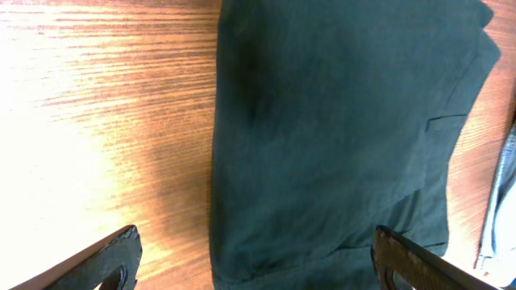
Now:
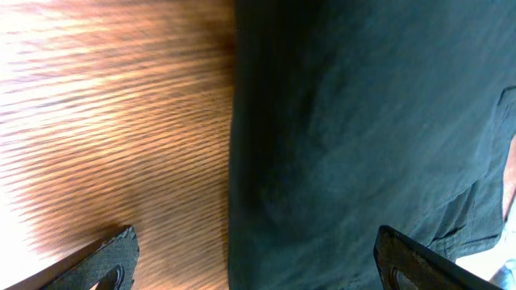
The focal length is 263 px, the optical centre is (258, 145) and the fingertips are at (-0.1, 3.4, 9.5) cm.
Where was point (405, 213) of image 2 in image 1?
[348, 210]
